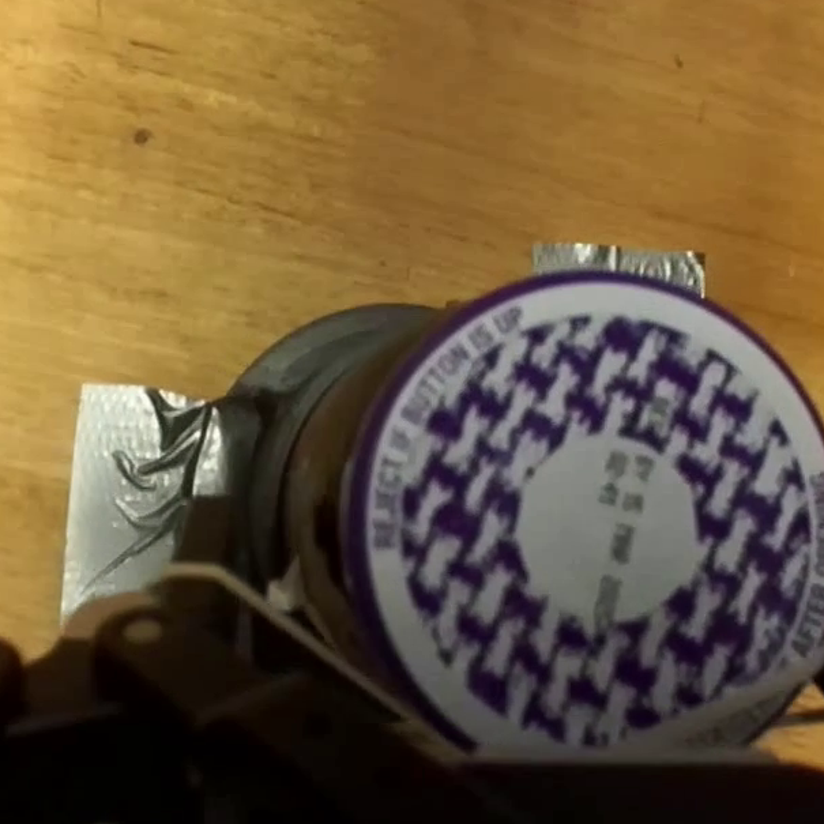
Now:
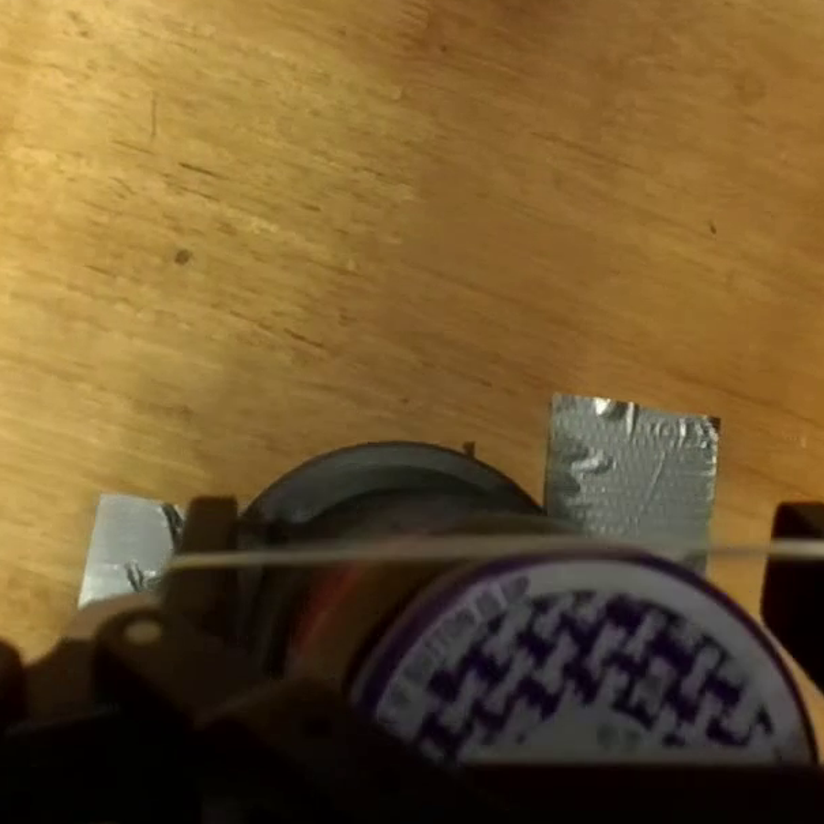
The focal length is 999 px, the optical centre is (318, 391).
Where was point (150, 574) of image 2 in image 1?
[140, 458]
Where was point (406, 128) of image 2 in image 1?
out of view
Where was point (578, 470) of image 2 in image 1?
hidden
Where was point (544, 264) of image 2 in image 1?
[511, 114]
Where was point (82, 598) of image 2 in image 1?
[74, 491]
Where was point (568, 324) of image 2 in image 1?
[542, 172]
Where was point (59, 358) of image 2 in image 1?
[26, 251]
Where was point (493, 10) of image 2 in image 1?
out of view
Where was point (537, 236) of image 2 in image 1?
[501, 85]
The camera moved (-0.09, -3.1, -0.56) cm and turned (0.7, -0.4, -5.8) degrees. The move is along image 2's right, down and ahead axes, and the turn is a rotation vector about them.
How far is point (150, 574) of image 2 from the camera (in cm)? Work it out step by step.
In image 1: (140, 458)
Lens distortion: small
Corrected for the turn = (140, 458) rotated by (-0.7, 0.4, 5.8) degrees = (141, 452)
Disparity in y = 452 − 574 = -122 px
Pixels from centre = 452 − 391 = 61 px
Depth = (focal length × move down − pixels from centre × move ahead) ÷ disparity = (999 × (-3.1) − 61 × (-0.56)) ÷ (-122) = (-3096.9 − (-34.16)) ÷ (-122) = -3062.74 ÷ (-122) = 25.1 cm
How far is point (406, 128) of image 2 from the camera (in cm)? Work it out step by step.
In image 1: out of view, so can't triangulate
Depth by eye ≈ 27.3 cm
